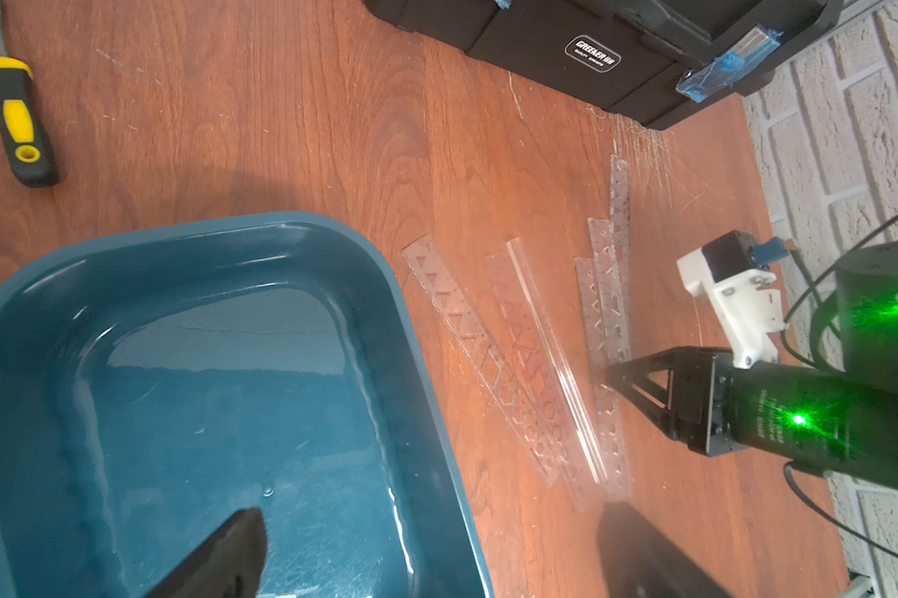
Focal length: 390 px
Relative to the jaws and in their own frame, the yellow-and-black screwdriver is 19.9 cm to the left, 7.7 cm up and 14.1 cm forward.
